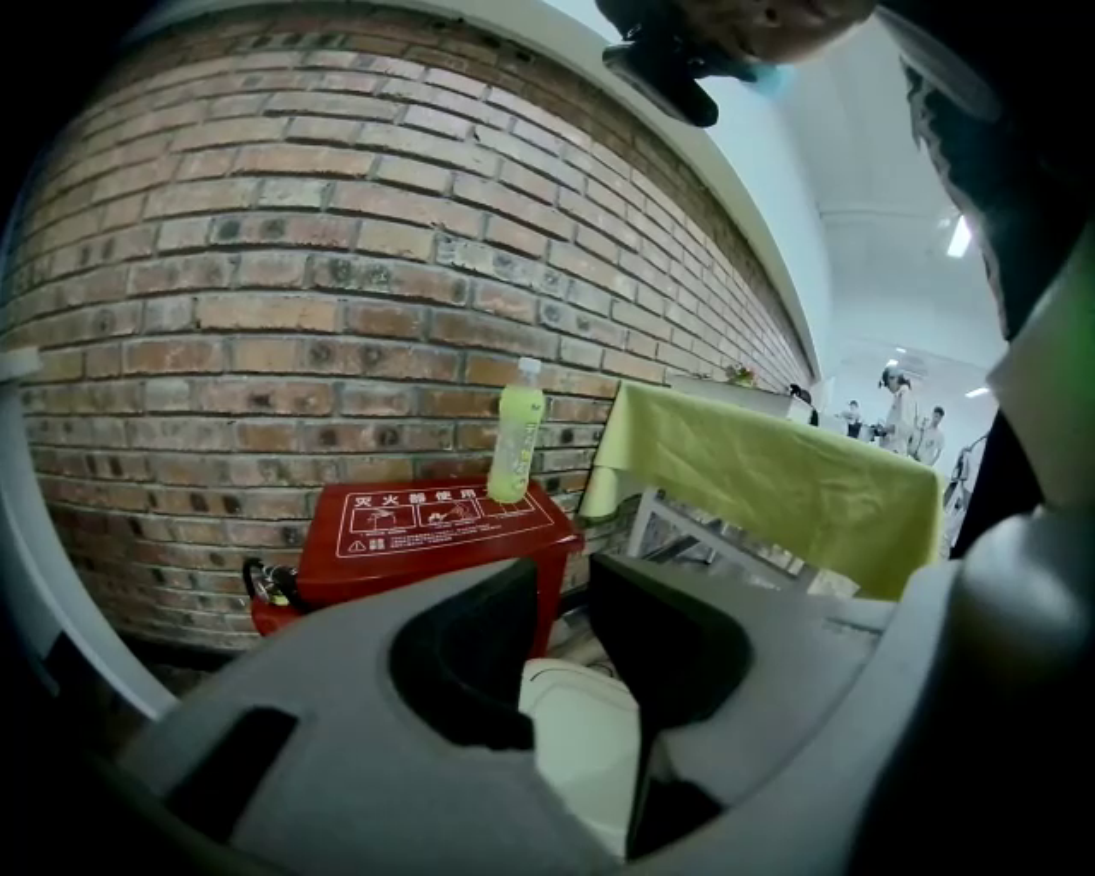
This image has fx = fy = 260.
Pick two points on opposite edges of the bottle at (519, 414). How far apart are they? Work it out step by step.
Physical size ~ 21.4 cm
Endpoints: (506, 501), (529, 358)
Size in the image = sqrt((529 - 506)**2 + (501 - 358)**2) = 145 px
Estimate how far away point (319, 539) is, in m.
0.224
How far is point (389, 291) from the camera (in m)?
0.307
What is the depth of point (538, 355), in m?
0.463
